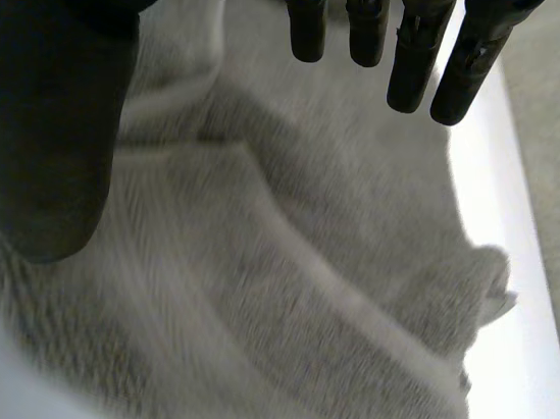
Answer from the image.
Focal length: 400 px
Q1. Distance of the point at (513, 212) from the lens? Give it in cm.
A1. 58.8 cm.

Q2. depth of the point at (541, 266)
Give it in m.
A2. 0.601 m.

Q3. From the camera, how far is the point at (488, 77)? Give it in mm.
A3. 691 mm.

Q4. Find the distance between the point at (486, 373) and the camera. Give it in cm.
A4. 40.2 cm.

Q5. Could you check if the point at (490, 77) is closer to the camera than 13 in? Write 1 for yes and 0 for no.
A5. 0

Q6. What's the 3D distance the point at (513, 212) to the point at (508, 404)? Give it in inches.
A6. 11.4 in.

